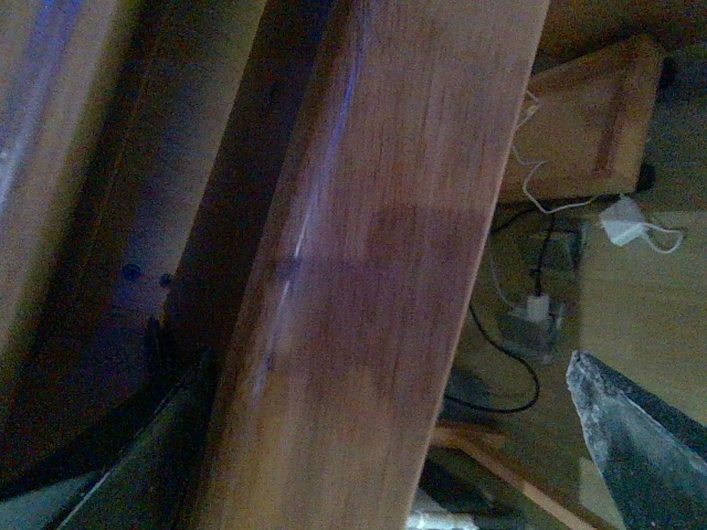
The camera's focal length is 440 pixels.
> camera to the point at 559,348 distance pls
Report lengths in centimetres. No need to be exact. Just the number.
80
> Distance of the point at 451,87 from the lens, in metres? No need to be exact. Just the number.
0.09
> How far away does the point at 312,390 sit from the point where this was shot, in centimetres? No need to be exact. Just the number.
8
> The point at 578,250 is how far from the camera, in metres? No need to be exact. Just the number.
0.82
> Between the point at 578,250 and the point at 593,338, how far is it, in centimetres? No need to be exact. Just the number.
17
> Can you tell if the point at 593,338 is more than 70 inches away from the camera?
no
